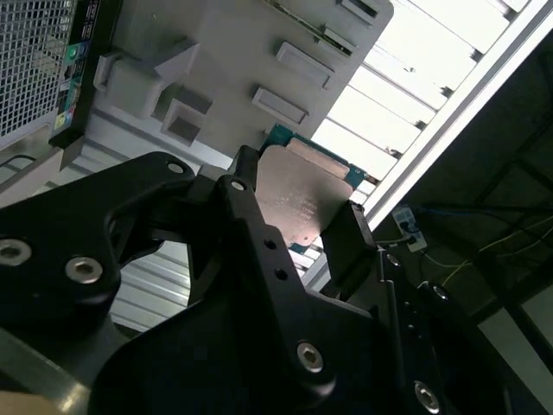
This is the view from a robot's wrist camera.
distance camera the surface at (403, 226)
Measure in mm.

1394

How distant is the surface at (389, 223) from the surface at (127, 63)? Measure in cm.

135.2

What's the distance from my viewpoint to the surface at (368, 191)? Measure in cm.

41.0

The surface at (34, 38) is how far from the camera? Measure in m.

0.237

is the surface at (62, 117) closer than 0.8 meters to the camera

Yes

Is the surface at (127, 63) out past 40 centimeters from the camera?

No

